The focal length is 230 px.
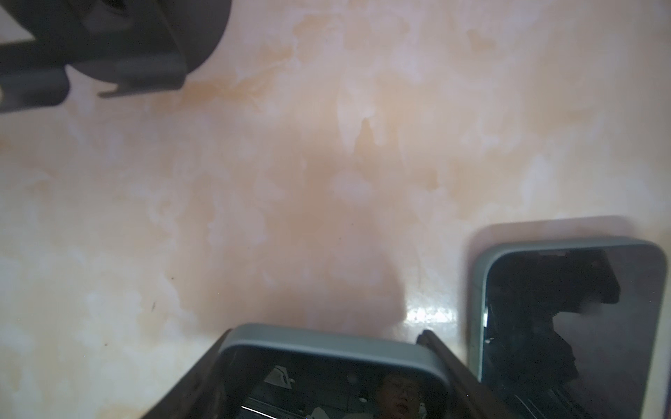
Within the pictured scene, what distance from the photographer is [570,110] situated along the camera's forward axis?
94 millimetres

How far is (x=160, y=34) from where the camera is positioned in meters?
0.061

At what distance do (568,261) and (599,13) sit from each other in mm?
89

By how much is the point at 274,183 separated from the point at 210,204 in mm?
29

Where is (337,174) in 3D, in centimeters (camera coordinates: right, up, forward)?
(0.5, 1.4, 9.9)

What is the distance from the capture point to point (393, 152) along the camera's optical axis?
9.8cm

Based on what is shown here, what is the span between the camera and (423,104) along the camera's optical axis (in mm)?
95

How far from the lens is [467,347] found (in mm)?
109

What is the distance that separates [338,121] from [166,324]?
116 millimetres

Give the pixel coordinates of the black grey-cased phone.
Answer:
(327, 381)

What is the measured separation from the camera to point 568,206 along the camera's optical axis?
0.326 ft

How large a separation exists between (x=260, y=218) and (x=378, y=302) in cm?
6.3

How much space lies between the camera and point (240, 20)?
9.2 cm

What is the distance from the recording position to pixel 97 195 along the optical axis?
10.3 cm

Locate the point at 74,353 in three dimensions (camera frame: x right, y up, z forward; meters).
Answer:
(-0.122, -0.065, 0.113)
